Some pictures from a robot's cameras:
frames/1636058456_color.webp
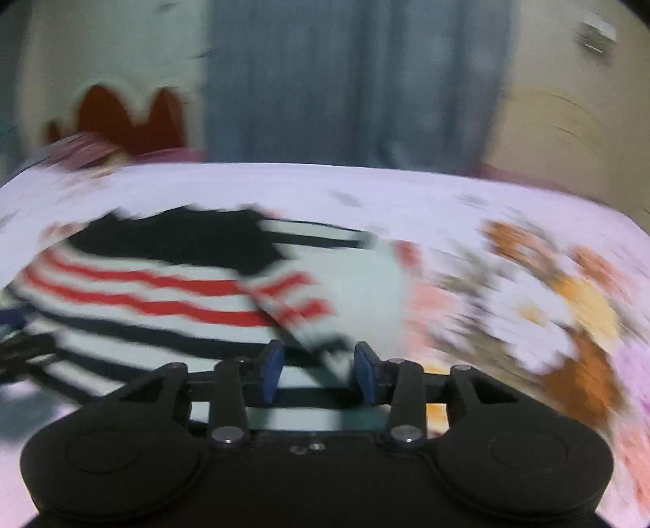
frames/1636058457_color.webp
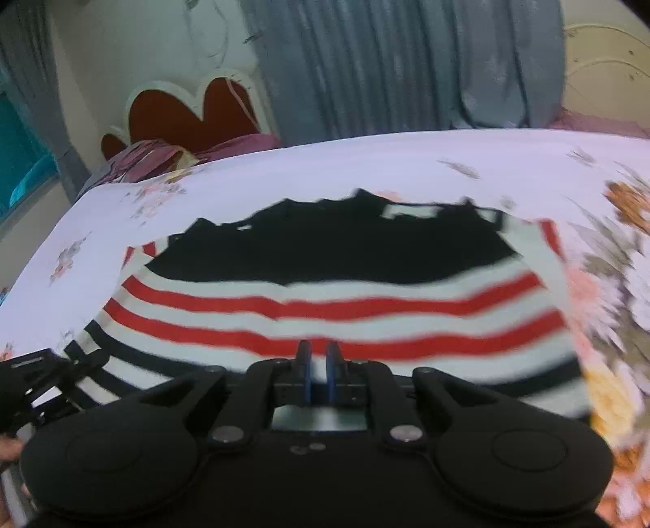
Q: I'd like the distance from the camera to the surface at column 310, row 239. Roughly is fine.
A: Around 12 inches.
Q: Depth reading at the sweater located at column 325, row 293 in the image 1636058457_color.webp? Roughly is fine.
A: It's about 10 inches away.
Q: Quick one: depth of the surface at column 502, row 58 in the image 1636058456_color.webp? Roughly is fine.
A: Looks like 42 inches.
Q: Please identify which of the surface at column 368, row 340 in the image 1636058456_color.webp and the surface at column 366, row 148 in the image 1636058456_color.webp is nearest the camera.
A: The surface at column 368, row 340 in the image 1636058456_color.webp is in front.
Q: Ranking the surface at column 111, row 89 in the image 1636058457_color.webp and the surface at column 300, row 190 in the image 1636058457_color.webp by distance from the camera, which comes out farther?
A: The surface at column 111, row 89 in the image 1636058457_color.webp, it's more distant.
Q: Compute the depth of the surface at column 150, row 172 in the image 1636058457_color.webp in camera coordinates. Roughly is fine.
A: Maybe 49 inches.
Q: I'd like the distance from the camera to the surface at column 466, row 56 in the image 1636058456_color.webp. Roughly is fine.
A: Maybe 43 inches.
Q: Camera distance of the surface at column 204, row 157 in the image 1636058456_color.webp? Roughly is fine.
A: It's 61 inches away.
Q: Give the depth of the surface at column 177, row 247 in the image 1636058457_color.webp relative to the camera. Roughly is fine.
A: Roughly 14 inches from the viewpoint.
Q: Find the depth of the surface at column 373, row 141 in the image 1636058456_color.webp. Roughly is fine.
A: Approximately 57 inches.
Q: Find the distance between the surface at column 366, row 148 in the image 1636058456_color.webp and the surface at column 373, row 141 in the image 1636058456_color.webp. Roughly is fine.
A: About 2 inches apart.
